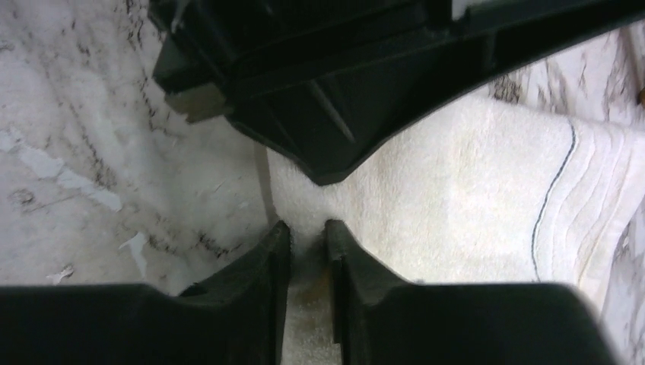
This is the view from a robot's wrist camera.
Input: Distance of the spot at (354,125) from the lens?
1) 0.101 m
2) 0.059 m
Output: 1
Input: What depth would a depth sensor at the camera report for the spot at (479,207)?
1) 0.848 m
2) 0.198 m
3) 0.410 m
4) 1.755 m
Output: 2
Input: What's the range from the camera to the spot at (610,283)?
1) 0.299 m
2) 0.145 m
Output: 1
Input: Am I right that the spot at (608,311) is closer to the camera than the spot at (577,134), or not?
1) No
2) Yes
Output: 1
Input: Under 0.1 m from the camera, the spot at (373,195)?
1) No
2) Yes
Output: 1
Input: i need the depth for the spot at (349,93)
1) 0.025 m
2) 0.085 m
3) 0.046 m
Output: 2
